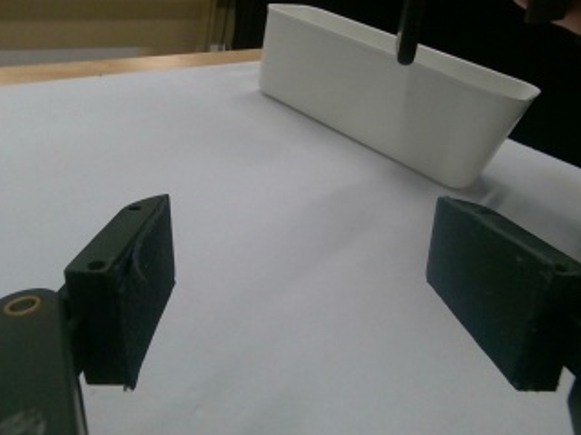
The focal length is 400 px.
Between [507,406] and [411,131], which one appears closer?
[507,406]

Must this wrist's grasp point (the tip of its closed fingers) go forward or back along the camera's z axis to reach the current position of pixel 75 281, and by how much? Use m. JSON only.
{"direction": "back", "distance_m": 0.048}

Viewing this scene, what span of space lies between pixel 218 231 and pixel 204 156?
96mm

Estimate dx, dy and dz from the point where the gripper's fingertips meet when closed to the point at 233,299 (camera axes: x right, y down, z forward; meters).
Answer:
(-0.033, 0.043, 0.100)

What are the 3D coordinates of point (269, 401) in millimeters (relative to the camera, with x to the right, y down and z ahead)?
(-9, 81, 171)

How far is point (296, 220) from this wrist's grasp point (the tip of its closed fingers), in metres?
0.174

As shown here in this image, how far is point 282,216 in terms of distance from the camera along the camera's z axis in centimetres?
28.4

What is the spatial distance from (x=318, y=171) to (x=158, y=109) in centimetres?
16.7

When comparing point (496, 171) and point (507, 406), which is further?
point (496, 171)

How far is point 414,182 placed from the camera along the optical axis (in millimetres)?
379

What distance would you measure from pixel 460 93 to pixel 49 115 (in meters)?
0.348

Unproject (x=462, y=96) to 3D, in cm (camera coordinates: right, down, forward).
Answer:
(14.5, -10.2, 34.4)

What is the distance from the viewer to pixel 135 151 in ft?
1.003

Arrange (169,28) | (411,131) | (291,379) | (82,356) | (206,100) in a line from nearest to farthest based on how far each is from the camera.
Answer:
(82,356) < (291,379) < (411,131) < (206,100) < (169,28)

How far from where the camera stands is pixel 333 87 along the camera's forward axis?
411mm

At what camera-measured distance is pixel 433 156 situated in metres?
0.380

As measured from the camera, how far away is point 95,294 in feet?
0.211

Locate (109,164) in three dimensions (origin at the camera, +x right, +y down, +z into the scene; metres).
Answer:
(-0.134, -0.040, 0.284)

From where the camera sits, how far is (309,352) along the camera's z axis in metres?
0.198

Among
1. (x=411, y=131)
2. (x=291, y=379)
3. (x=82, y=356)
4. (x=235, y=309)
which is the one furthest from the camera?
(x=411, y=131)

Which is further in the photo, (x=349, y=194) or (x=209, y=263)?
(x=349, y=194)

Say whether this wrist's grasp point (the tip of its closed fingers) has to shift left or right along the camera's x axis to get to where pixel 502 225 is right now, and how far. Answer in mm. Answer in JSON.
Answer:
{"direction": "right", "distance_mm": 43}

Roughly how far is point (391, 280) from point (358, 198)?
9.3 cm

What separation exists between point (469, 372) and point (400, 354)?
1.50 inches

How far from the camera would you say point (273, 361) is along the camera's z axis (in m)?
0.188

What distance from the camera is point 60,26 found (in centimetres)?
131.8

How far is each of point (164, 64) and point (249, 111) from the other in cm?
19.9
